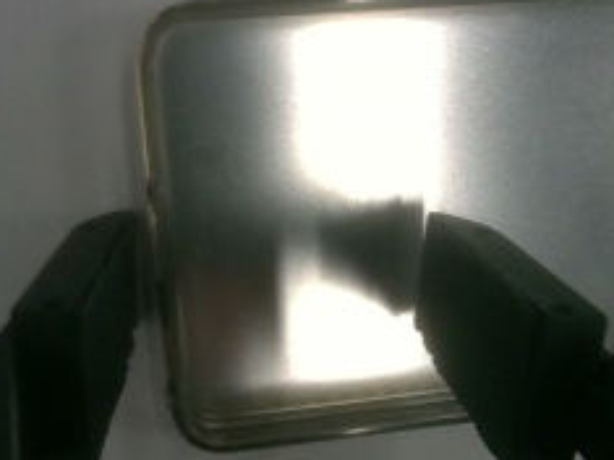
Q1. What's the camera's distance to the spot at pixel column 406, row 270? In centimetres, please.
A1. about 11.7 centimetres

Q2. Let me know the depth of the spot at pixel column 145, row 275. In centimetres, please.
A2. about 10.4 centimetres

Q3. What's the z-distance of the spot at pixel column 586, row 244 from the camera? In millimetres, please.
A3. about 125 millimetres

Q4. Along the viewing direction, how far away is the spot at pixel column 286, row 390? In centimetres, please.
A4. about 11.6 centimetres

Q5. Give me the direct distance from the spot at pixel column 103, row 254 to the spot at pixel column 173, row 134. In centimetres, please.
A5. about 3.4 centimetres

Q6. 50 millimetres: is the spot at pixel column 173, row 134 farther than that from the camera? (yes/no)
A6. yes

